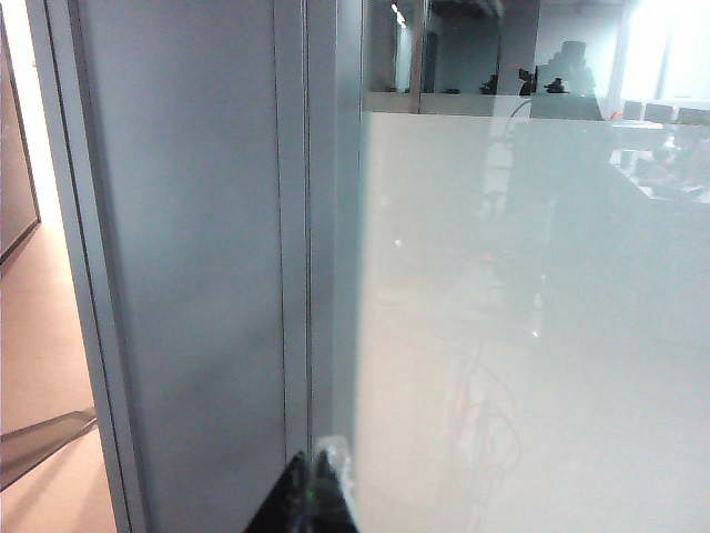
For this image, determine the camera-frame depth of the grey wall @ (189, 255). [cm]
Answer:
50.7
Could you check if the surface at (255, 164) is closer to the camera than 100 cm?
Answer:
yes
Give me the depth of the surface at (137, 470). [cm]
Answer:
62.4
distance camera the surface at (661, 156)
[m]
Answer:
0.380
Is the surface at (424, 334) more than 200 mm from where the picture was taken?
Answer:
yes
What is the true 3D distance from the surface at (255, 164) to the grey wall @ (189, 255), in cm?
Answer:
12.5
